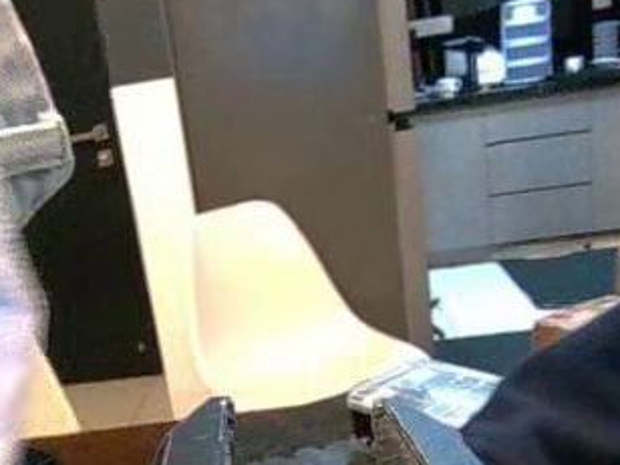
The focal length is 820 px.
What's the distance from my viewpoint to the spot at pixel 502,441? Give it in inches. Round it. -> 9 inches.
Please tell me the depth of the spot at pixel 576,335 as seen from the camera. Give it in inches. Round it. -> 9 inches.
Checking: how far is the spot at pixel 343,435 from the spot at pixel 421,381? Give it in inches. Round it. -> 4 inches.
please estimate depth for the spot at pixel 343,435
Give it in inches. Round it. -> 24 inches.
